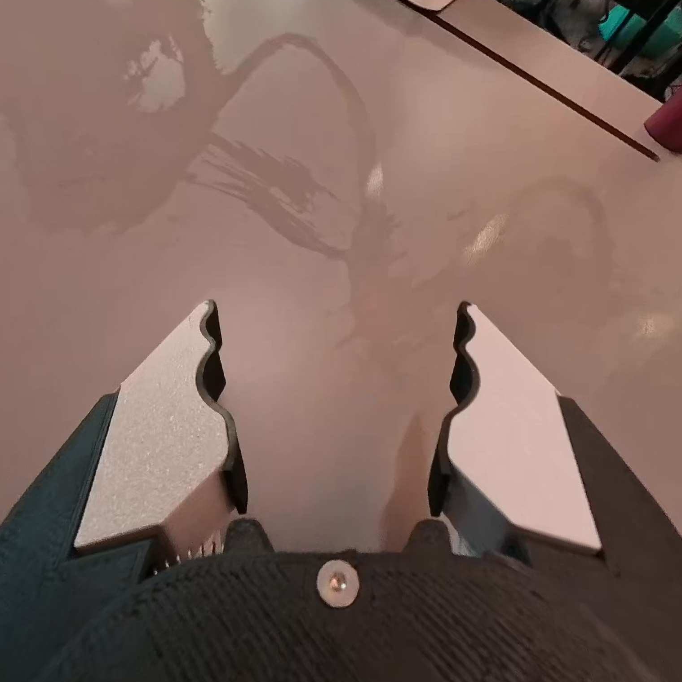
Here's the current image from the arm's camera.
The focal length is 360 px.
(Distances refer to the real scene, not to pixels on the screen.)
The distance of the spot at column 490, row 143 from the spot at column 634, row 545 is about 36.4cm.
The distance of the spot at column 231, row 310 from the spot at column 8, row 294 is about 9.9cm.
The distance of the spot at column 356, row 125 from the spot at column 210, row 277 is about 19.1cm.
